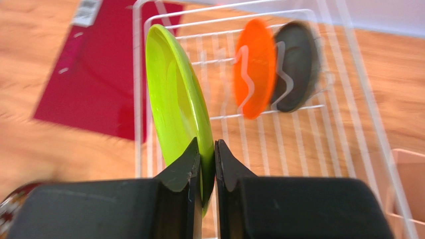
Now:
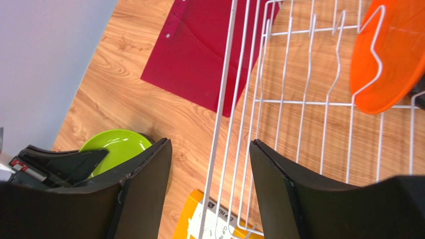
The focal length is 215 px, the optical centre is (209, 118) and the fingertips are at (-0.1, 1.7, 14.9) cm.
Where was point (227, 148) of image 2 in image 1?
[150, 172]
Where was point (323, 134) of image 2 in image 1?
[227, 141]
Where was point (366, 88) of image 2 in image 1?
[247, 101]
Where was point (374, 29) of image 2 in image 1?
[244, 61]
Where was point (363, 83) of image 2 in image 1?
[244, 98]
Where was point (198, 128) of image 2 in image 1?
[115, 158]
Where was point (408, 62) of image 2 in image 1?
[265, 82]
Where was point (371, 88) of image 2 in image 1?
[250, 101]
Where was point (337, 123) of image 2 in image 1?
[234, 131]
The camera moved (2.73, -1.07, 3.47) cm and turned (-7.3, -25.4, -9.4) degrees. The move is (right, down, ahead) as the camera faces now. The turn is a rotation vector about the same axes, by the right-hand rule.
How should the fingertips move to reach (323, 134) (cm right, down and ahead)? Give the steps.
Same point in image 1: (227, 141)
Lens distortion: small
With the camera's turn undone = (227, 141) rotated by (7.3, 25.4, 9.4) degrees = (331, 126)
Parallax in x = 331 - 323 = 8 px, too small to triangulate
Estimated depth ≈ 30.4 cm
Right of the camera ≈ 16.3 cm
Down from the camera ≈ 2.3 cm
From the fingertips = (right, down, depth) - fingertips = (16.3, 2.3, 30.4) - (-0.1, 1.7, 14.9) = (16.4, 0.6, 15.5) cm
Between the fingers? no
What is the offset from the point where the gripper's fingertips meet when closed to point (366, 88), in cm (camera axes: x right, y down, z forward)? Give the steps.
Same point in image 1: (247, 101)
Lens distortion: small
With the camera's turn undone = (247, 101) rotated by (7.3, 25.4, 9.4) degrees = (369, 83)
Parallax in y = 83 - 88 = -5 px, too small to triangulate
Estimated depth ≈ 25.2 cm
Right of the camera ≈ 18.6 cm
Down from the camera ≈ -3.6 cm
From the fingertips = (right, down, depth) - fingertips = (18.6, -3.6, 25.2) - (-0.1, 1.7, 14.9) = (18.7, -5.3, 10.3) cm
Between the fingers? no
